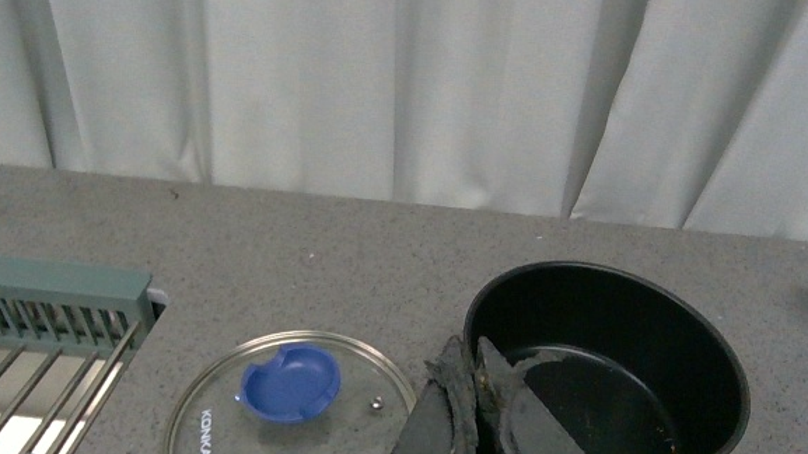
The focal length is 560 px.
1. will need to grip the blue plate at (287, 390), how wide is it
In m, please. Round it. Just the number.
0.06
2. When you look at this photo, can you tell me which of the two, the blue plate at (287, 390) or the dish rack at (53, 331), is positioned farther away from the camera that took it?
dish rack
